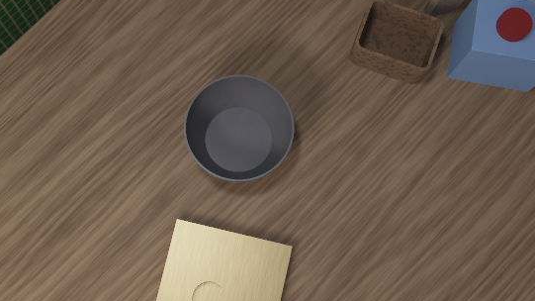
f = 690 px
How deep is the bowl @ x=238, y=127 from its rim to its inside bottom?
approximately 4.3 cm
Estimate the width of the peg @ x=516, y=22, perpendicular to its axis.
approximately 2.9 cm
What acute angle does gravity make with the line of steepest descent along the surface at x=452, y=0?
approximately 0°
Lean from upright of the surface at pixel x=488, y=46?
approximately 89°
